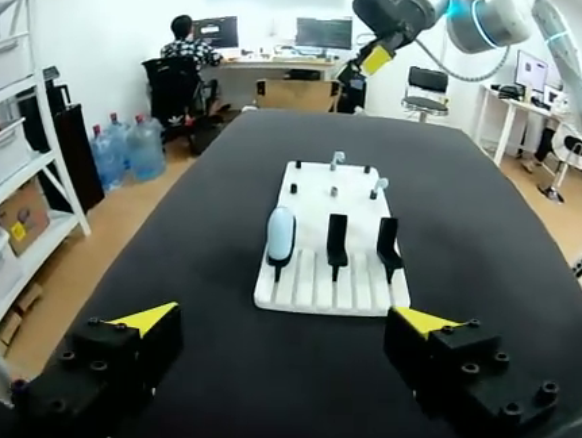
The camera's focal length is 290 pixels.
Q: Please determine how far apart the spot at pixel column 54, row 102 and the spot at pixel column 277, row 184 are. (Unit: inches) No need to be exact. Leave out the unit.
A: 68
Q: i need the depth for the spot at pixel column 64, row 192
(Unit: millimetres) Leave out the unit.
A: 1243
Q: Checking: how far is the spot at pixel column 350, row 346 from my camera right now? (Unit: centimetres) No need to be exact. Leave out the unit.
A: 24
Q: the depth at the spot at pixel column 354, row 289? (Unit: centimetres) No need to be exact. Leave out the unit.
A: 28
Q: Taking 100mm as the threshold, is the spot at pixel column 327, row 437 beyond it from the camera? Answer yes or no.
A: Yes
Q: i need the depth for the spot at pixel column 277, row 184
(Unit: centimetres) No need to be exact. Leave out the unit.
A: 46
